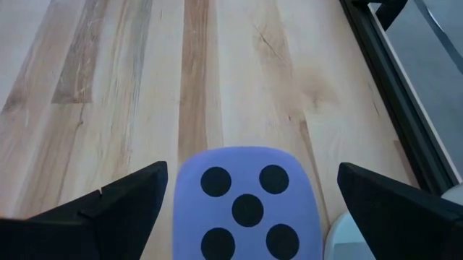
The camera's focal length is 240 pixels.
**Measuring x from the photo's centre, increasing to the right, is the black frame rail @ (432, 170)'s horizontal error positive or negative?**
positive

**When the black frame rail @ (432, 170) is dragged toward the photo's centre, which side of it leads, left or right?**
left

**Does reaching the black frame rail @ (432, 170) with the camera take a longer move than reaching the purple die @ (247, 213)?**
yes

**In a depth map from this camera where larger values mean farther, would the purple die @ (247, 213) have a larger value than the black frame rail @ (432, 170)?**
no

